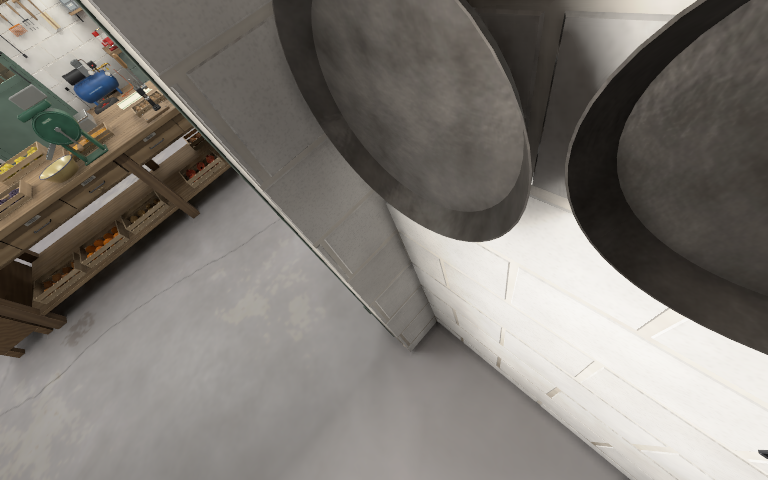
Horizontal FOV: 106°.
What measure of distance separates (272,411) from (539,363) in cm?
141.3

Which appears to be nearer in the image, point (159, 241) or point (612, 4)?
point (612, 4)

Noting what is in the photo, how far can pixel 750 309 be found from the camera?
0.708 feet

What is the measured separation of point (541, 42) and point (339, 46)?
0.234 m

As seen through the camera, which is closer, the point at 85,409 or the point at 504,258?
the point at 504,258

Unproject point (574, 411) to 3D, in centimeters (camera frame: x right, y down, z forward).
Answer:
(61.9, 55.7, 95.0)

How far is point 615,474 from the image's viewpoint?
1.100 metres

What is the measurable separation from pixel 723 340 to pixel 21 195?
11.079ft

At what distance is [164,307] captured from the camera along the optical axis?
224.7 cm

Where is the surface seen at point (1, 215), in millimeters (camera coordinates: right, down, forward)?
(-2627, -168, 2008)

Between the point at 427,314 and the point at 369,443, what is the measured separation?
66.0 centimetres

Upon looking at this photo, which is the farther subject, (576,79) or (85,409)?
(85,409)

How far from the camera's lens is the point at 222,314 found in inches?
80.65

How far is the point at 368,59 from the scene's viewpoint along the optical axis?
1.111 ft

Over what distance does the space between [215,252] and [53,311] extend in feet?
5.443

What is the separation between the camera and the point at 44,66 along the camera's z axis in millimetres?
3817

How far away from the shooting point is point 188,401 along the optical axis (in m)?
1.763

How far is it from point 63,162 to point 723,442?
3.444 m

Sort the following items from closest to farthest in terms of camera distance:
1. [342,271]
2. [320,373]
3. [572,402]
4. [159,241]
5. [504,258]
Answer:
[504,258] → [342,271] → [572,402] → [320,373] → [159,241]

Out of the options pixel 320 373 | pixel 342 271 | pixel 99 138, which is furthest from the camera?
pixel 99 138

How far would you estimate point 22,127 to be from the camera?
393.9 centimetres

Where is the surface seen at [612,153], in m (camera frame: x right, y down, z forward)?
(0.167, -0.063, 0.213)

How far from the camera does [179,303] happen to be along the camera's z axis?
87.57 inches
